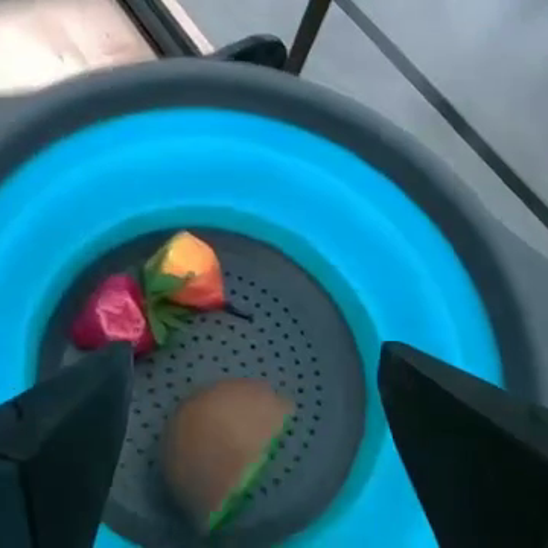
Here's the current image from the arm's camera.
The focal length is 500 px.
If the robot picked up the red strawberry at x=108, y=317, it would carry it to the brown kiwi at x=223, y=434 by moving it to the right in the frame.
The vertical direction in the picture that takes the brown kiwi at x=223, y=434 to the red strawberry at x=108, y=317 is up.
